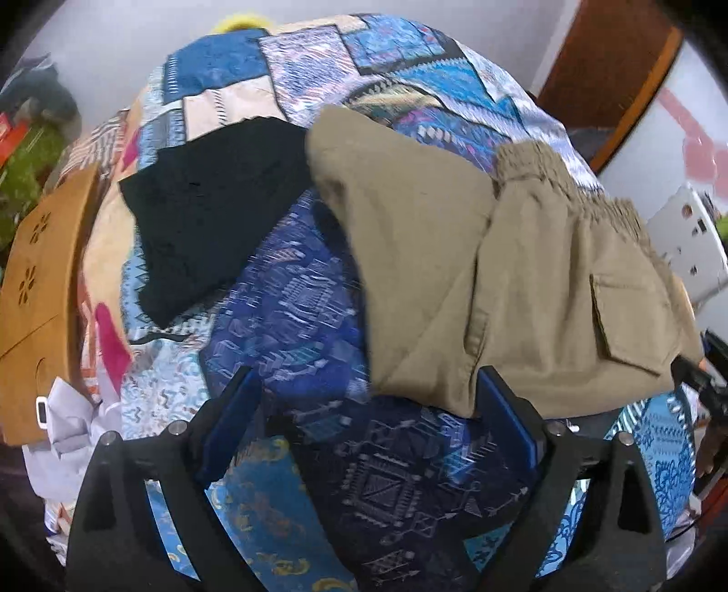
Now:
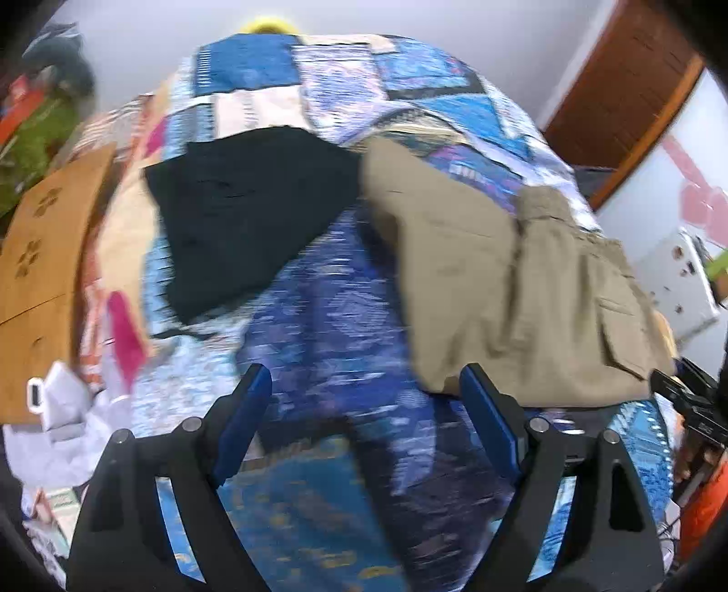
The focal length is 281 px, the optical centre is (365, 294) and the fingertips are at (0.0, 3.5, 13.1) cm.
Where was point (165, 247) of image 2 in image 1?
[140, 255]
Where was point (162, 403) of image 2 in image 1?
[145, 406]
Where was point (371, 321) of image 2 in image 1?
[319, 306]
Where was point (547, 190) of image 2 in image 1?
[530, 146]
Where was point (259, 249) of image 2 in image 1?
[227, 244]
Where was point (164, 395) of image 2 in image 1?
[147, 399]
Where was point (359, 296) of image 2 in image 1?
[310, 280]
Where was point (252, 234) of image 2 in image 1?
[220, 230]
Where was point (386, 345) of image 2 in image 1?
[333, 331]
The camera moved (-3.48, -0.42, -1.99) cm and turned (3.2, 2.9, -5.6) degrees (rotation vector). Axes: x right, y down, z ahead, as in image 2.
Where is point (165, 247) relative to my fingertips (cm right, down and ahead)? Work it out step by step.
Match in image 1: (140, 255)
Lens distortion: too large to triangulate
Depth by eye ≈ 23.5 cm
Right of the camera ≈ -20.8 cm
Down from the camera ≈ -4.9 cm
Offset = (right, down, depth) - fingertips = (-20.8, -4.9, 23.5) - (0.0, 3.5, 13.1) = (-20.8, -8.4, 10.4) cm
If I closed now, would that point be between the fingertips? no
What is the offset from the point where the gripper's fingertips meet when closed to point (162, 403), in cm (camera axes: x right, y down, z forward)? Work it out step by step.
Match in image 1: (145, 406)
Lens distortion: too large to triangulate
Depth by eye ≈ 17.5 cm
Right of the camera ≈ -16.9 cm
Down from the camera ≈ 9.1 cm
Offset = (right, down, depth) - fingertips = (-16.9, 9.1, 17.5) - (0.0, 3.5, 13.1) = (-16.9, 5.6, 4.4) cm
If I closed now, would that point be between the fingertips? no
